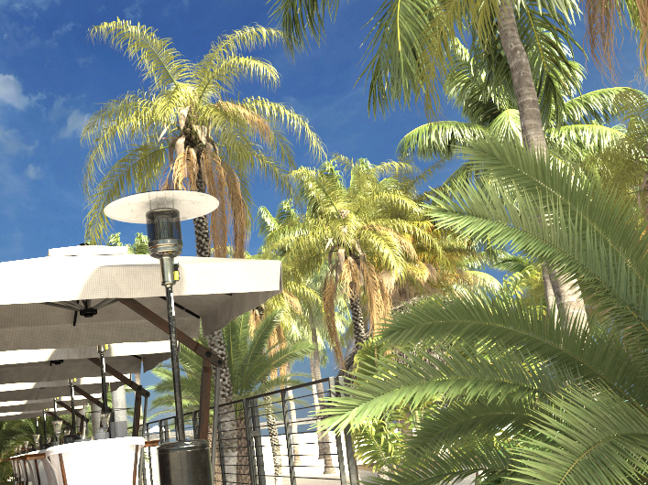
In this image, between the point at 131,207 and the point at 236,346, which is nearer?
the point at 131,207

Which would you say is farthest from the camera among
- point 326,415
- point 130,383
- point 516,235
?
point 326,415

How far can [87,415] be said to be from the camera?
114 ft

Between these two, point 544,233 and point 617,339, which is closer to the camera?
point 544,233

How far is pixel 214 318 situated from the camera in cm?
729

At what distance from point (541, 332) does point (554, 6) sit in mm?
7620

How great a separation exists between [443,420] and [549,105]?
1026 cm

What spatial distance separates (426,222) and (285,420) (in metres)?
24.5

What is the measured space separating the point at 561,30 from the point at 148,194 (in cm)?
1201

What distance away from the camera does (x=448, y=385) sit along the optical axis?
4.58 meters

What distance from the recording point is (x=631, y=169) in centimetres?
1971

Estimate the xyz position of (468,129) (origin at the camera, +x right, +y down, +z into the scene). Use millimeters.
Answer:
(5166, -4044, 29594)

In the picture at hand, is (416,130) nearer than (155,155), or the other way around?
(155,155)

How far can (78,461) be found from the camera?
485 centimetres

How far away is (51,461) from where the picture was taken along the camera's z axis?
501 cm

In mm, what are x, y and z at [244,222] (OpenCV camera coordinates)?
(-1993, -489, 20208)

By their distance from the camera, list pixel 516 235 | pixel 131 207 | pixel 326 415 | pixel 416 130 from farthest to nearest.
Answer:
pixel 416 130
pixel 326 415
pixel 131 207
pixel 516 235

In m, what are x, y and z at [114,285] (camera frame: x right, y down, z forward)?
(-1.35, 0.27, 5.15)

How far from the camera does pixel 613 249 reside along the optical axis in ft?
17.5

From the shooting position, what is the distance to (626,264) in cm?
527

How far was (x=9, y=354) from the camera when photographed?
26.0 ft

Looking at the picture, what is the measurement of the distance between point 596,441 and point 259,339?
17.7 m

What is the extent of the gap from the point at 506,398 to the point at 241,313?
7.03ft
